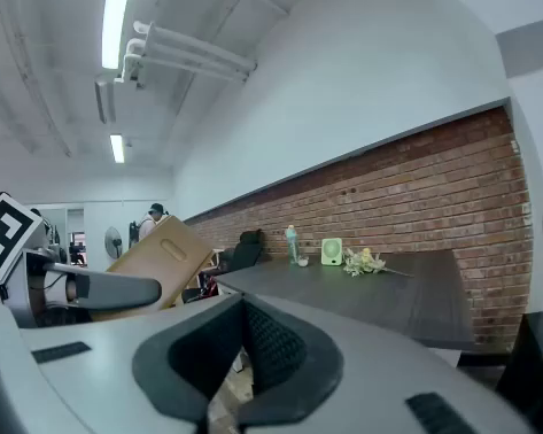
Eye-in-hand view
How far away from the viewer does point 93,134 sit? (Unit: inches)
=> 85.0 in
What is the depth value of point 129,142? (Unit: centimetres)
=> 260.0 cm
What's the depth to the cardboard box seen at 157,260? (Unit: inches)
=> 6.6 in
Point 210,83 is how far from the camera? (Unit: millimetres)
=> 2026 mm
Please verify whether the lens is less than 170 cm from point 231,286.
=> yes
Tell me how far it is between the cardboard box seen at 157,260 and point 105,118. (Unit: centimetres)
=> 306.9 cm
